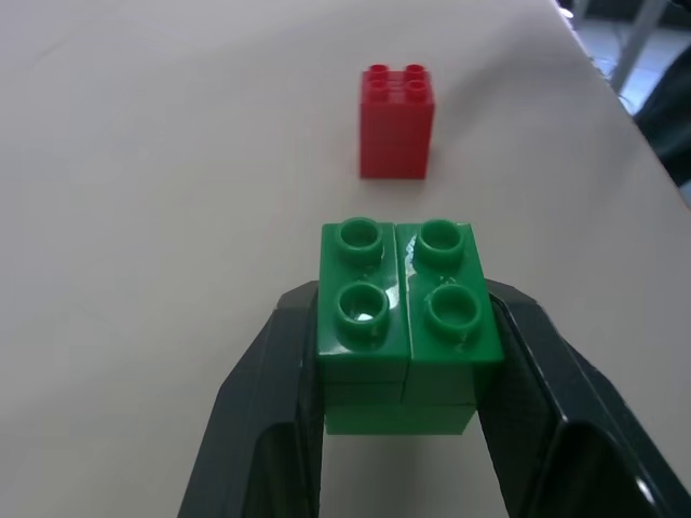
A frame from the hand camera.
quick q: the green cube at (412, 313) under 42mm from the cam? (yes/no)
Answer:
no
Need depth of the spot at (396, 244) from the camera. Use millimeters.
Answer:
From where the picture was taken, the spot at (396, 244) is about 88mm away.
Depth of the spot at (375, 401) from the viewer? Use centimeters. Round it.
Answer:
In this image, the depth of the spot at (375, 401) is roughly 8cm.
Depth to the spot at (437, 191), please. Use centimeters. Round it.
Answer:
The estimated depth of the spot at (437, 191) from the camera is 19cm.
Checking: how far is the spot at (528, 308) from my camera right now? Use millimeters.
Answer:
Seen from the camera, the spot at (528, 308) lies at a depth of 75mm.
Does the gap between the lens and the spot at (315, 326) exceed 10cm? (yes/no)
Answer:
no
